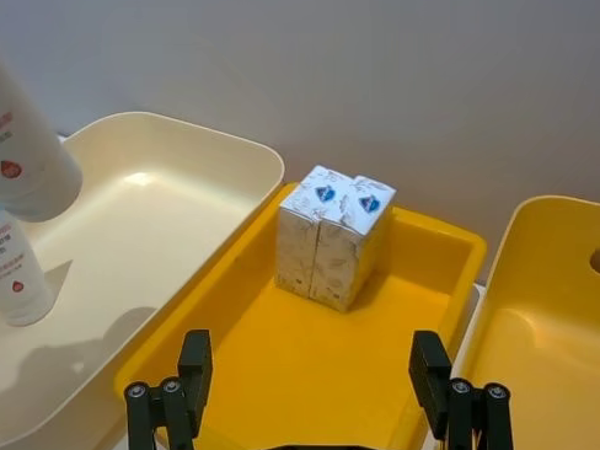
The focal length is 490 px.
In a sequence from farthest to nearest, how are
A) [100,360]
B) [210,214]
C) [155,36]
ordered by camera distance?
1. [210,214]
2. [155,36]
3. [100,360]

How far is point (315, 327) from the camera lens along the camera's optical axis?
15.97 inches

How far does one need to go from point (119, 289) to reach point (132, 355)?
153mm

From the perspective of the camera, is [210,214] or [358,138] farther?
[210,214]

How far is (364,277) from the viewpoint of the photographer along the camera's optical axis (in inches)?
16.49

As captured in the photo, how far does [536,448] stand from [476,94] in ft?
0.817

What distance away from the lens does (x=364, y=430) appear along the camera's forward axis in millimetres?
340

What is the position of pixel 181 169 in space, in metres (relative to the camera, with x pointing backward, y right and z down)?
(-0.553, -0.136, -0.064)

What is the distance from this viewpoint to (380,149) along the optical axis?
1.357 ft

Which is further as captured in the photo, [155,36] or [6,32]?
[6,32]

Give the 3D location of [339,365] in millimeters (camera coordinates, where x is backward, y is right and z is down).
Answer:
(-379, 31, 112)

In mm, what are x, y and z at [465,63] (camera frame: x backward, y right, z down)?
(-335, 112, -109)

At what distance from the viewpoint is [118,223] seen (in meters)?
0.517

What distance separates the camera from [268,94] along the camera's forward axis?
439 millimetres

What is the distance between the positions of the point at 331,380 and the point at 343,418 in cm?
3.2

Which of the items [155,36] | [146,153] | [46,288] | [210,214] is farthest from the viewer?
[146,153]

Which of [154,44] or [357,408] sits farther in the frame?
[154,44]

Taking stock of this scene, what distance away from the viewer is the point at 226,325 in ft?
1.300

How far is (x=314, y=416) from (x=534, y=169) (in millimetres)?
240

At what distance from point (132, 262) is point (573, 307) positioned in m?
0.396

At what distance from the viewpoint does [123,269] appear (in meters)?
0.467

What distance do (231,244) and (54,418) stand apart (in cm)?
17.4

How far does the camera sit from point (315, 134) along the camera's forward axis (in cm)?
44.1
